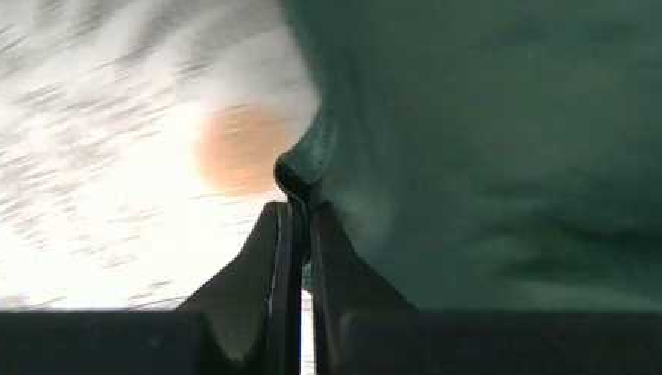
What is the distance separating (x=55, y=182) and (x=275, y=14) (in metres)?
0.101

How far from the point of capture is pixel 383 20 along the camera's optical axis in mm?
260

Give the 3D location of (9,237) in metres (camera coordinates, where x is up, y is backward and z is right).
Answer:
(-0.018, -0.236, -0.117)

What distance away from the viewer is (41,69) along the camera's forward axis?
215 mm

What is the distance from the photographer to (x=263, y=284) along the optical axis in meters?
0.093

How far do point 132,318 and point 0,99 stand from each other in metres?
0.209

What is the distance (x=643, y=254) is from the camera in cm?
34.9

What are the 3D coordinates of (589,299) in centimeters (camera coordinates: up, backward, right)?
(-5.6, -34.0, 13.1)

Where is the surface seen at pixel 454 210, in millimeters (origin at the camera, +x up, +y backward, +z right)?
(-10, -310, 58)

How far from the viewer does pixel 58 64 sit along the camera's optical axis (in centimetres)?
21.6

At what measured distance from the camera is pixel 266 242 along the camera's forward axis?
0.374 ft

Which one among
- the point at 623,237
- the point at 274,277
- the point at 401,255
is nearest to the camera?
the point at 274,277

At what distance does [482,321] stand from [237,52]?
0.216 meters

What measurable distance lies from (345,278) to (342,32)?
0.175m

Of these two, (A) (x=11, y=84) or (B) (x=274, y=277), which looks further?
(A) (x=11, y=84)

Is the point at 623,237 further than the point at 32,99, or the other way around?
the point at 623,237

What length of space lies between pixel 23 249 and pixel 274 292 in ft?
0.600

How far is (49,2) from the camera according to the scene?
0.678 ft

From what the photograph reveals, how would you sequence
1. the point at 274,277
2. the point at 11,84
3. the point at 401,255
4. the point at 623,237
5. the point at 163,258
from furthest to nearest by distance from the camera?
the point at 623,237 > the point at 401,255 > the point at 163,258 > the point at 11,84 > the point at 274,277

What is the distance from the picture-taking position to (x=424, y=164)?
29.6cm

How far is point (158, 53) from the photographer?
228 millimetres

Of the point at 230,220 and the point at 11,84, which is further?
the point at 230,220

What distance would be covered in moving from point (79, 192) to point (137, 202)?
2.2cm
